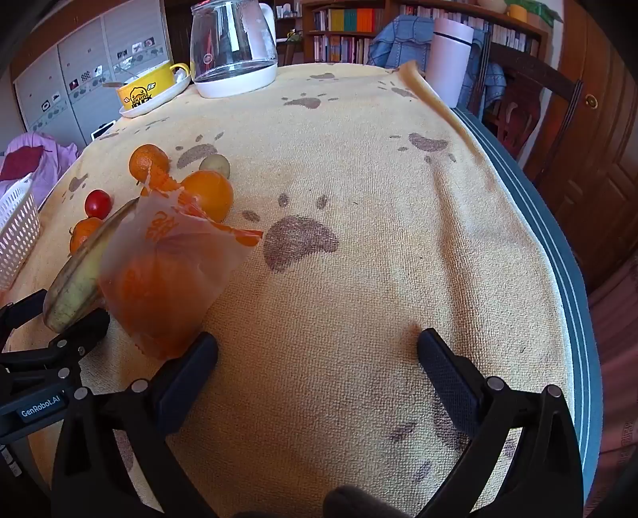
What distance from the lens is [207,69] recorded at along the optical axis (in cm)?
27.4

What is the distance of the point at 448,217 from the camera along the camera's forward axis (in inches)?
5.85

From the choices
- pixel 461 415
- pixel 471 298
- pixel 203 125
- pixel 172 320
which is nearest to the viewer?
pixel 461 415

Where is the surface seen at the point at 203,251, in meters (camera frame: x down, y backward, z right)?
(-0.004, -0.090, -0.045)

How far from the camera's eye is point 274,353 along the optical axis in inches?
4.24

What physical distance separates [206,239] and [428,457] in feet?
0.44

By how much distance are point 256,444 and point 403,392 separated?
0.07 meters

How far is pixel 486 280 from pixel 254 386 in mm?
135

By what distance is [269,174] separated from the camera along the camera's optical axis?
0.18 meters

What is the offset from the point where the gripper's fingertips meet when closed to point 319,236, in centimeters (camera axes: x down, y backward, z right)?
(-5.2, -1.6, 0.1)

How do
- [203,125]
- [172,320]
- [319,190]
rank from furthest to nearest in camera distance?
[203,125] > [319,190] > [172,320]

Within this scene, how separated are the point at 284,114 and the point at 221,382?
0.26 m

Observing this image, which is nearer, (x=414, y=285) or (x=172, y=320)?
(x=172, y=320)

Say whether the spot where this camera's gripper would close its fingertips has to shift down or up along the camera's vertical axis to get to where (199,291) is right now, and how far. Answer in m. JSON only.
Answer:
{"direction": "up", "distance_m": 0.025}

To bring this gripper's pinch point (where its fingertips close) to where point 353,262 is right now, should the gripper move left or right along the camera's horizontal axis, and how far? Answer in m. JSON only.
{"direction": "right", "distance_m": 0.019}

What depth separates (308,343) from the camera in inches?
4.35

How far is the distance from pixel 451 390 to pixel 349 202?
0.424ft

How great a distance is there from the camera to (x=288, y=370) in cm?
10.3

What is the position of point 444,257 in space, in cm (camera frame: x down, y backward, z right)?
(-0.3, -13.3, 7.7)

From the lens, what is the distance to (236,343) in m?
0.11

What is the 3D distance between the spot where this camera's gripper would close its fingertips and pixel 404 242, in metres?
0.07

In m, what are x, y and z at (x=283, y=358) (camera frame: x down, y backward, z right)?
(0.044, -0.107, -0.015)

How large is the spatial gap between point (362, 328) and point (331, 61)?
6.250 feet

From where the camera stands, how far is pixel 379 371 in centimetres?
10.1

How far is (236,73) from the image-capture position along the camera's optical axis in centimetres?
28.1

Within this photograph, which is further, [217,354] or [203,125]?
[203,125]

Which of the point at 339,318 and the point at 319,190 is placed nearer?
the point at 339,318
